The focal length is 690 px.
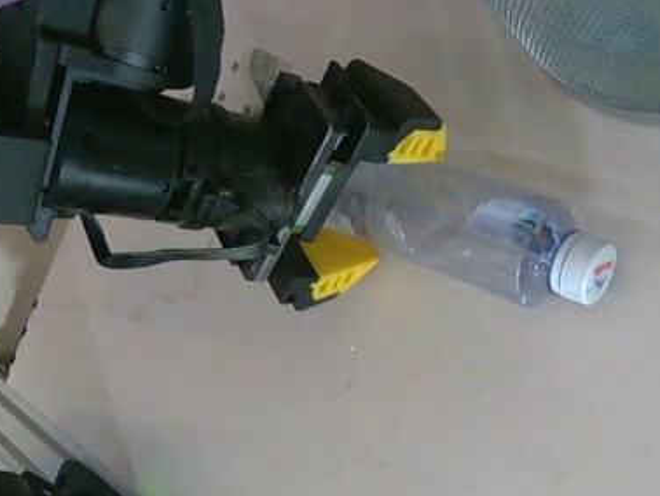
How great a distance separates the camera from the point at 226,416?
469mm

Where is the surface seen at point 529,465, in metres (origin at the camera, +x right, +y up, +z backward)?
(0.102, -0.111, -0.338)

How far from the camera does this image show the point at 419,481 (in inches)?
14.60

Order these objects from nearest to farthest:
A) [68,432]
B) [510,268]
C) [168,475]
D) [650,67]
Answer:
[650,67] → [510,268] → [168,475] → [68,432]

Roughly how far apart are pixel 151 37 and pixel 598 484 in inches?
10.90

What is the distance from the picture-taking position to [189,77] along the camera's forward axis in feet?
0.897

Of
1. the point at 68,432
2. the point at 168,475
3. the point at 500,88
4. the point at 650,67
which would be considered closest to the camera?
the point at 650,67

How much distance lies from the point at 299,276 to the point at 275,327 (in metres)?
0.111

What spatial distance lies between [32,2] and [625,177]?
0.284 m

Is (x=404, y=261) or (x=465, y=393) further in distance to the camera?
(x=404, y=261)

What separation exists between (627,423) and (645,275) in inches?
2.90

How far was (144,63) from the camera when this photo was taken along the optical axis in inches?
10.20

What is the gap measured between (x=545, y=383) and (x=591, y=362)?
1.00 inches

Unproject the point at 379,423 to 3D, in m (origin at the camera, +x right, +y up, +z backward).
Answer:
(0.029, -0.104, -0.397)

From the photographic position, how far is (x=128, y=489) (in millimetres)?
506

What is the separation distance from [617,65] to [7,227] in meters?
0.596

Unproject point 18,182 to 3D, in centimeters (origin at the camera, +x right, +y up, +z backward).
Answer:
(-11.1, 2.3, -25.0)

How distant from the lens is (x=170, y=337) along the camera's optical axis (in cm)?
52.7

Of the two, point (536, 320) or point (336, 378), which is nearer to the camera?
point (536, 320)

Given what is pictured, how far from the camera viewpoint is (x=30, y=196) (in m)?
0.255

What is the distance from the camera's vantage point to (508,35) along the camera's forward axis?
0.427 m

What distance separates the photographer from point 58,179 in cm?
26.2

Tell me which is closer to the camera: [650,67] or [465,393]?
[650,67]
